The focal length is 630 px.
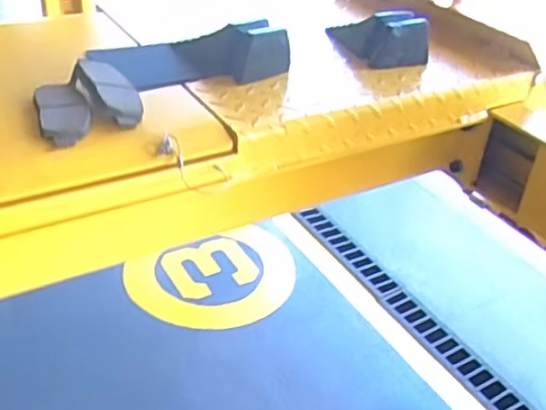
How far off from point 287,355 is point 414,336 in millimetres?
421

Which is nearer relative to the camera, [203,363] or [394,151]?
[394,151]

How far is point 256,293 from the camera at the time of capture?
2.24 metres

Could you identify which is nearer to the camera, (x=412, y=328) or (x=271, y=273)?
(x=412, y=328)

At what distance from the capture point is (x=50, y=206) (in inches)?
25.72

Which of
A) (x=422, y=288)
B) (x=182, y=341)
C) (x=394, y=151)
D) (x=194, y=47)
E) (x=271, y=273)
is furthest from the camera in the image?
(x=422, y=288)

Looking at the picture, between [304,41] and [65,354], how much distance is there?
1207 mm

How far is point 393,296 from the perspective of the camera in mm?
2196

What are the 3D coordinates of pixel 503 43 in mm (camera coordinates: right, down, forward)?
(381, -267, 1049)

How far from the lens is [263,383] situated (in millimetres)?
1958

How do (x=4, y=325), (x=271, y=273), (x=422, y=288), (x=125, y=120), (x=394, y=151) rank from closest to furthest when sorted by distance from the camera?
(x=125, y=120) → (x=394, y=151) → (x=4, y=325) → (x=271, y=273) → (x=422, y=288)

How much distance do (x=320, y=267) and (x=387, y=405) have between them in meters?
0.66

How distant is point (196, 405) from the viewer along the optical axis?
6.172 feet

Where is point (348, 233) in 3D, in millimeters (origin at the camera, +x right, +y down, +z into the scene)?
(297, 114, 2500)

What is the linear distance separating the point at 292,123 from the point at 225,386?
53.08 inches

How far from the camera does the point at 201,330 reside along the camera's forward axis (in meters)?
2.10

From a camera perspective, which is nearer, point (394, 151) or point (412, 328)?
point (394, 151)

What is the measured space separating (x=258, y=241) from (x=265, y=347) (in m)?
0.49

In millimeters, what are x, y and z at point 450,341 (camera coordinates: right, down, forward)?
(560, 430, 2001)

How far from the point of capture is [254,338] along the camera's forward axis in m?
2.10

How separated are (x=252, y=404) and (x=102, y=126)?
4.494ft

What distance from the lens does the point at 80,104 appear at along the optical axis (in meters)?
0.74

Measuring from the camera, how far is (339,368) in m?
1.96
